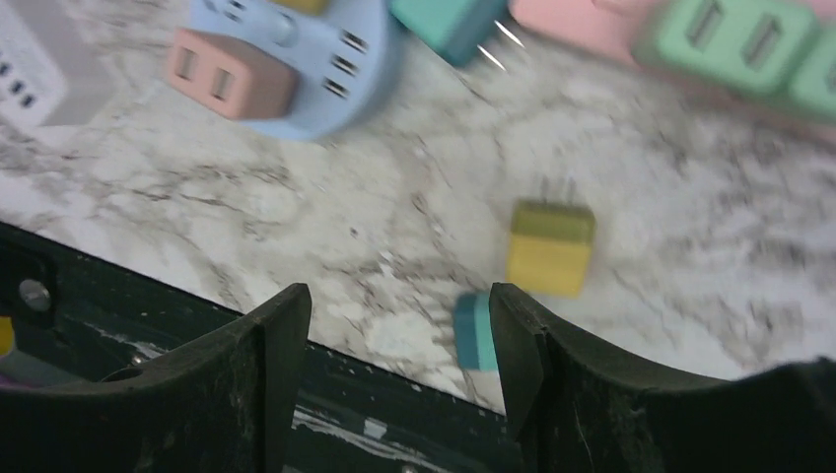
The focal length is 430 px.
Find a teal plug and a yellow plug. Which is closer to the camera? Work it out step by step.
Teal plug: pixel (471, 312), depth ≈ 23.9 cm
Yellow plug: pixel (552, 229), depth ≈ 21.2 cm
Compare the depths: 21.2 < 23.9
Closer: yellow plug
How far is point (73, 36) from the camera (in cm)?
26.5
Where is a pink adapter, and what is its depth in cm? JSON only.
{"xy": [601, 25], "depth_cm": 17.7}
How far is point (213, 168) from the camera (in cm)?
28.0
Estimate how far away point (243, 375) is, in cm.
8.9
